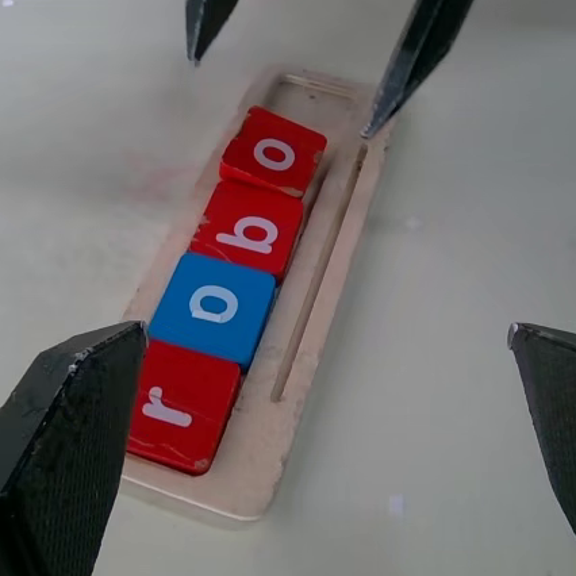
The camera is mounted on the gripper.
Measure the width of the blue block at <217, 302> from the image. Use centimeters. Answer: 3.1
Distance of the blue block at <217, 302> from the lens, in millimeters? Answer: 158
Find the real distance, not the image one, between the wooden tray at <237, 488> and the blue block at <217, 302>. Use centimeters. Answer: 5.3
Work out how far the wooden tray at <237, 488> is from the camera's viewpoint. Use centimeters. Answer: 14.0
